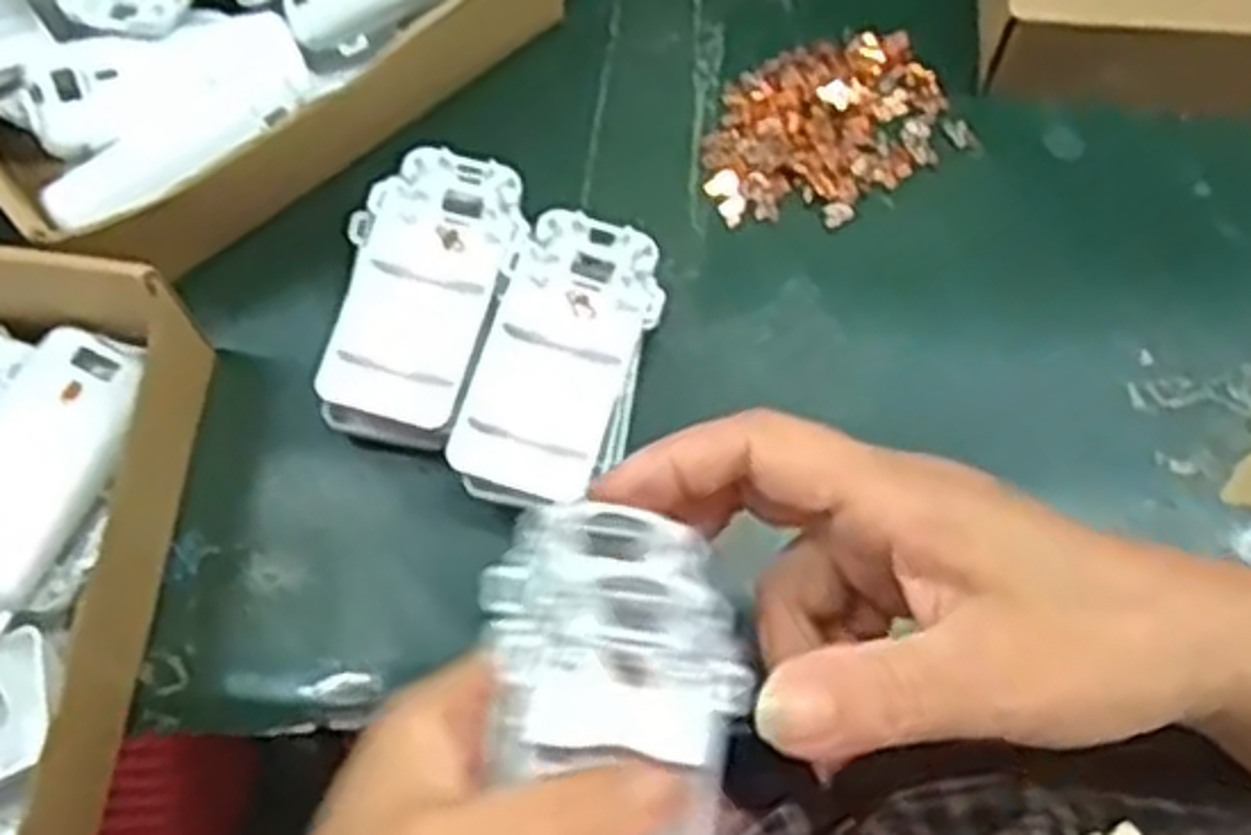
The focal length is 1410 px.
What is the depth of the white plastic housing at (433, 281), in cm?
47.3
